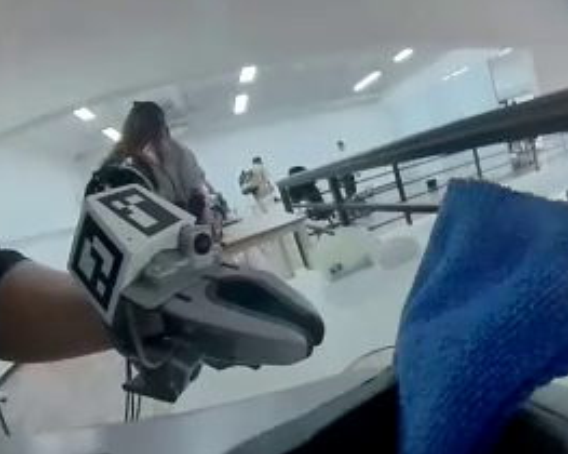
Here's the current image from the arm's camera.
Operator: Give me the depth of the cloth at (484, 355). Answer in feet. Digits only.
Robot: 0.2
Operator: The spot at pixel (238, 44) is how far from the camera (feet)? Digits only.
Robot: 11.6
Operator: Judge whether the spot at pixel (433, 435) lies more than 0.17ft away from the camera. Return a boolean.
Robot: True
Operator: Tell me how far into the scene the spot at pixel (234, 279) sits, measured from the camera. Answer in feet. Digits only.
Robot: 1.0
